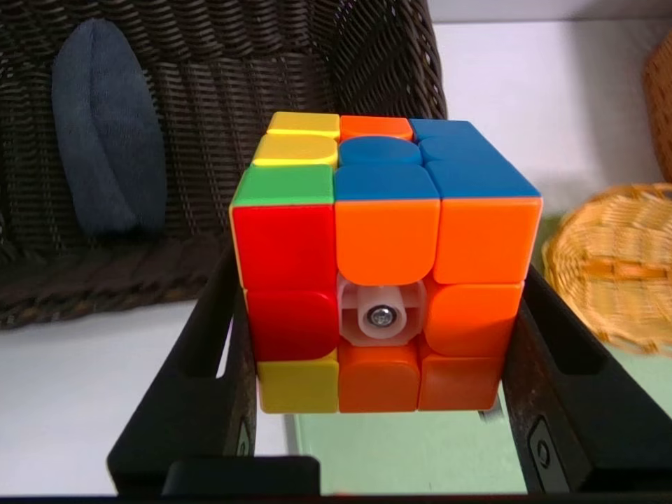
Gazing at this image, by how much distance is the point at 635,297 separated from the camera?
33.8 centimetres

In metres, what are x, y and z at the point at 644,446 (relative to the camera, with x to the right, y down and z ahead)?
(0.048, 0.030, 0.069)

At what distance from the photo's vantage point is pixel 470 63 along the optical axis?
0.367 m

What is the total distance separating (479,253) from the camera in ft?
0.308

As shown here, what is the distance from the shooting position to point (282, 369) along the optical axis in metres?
0.110

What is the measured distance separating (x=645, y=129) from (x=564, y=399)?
1.317 ft

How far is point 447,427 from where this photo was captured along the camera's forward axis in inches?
12.59

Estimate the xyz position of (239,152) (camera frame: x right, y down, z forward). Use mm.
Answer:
(-68, -69, 316)

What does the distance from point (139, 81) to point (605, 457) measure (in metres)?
0.289

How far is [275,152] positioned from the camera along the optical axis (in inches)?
4.27

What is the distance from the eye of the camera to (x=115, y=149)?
251 millimetres

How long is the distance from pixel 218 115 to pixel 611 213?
11.42 inches

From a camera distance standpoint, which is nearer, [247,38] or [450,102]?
[247,38]

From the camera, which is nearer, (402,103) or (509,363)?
(509,363)

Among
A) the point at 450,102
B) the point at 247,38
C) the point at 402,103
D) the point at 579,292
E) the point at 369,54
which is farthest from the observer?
the point at 450,102

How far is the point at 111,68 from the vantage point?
0.259 m

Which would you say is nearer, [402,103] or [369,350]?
[369,350]

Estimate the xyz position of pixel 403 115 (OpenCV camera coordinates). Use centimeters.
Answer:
(3.8, -7.7, 25.5)

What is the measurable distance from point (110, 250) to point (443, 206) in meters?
0.252

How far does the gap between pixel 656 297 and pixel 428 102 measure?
24.6 cm

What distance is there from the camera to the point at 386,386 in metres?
0.114

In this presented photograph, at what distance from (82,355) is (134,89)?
17.3cm

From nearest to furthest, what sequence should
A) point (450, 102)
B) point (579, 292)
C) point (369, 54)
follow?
point (369, 54)
point (579, 292)
point (450, 102)
